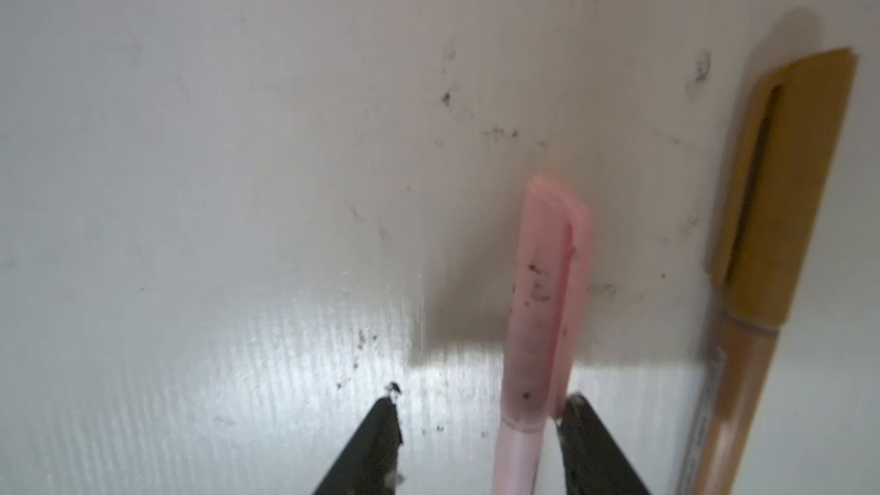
The brown capped pen at pixel x=722, y=421 would linger in the frame longest under a pan in which direction, left or right?
right
If a scanner read the photo column by column starting from the right, which would it reach first: the pink pen at pixel x=511, y=489 or the brown capped pen at pixel x=722, y=421?
the brown capped pen
